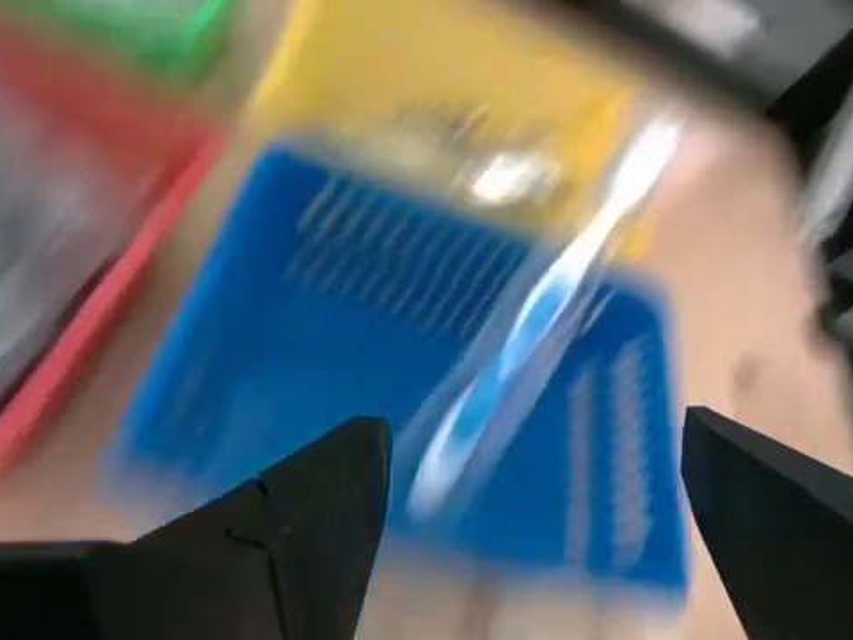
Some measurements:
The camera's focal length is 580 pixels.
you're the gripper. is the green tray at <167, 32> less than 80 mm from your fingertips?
no
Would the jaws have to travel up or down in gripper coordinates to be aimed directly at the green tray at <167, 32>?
up
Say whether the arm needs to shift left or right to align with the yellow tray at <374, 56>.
left
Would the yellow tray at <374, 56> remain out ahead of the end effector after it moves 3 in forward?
yes
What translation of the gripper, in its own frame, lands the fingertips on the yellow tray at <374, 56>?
left 61 mm / up 82 mm / forward 194 mm
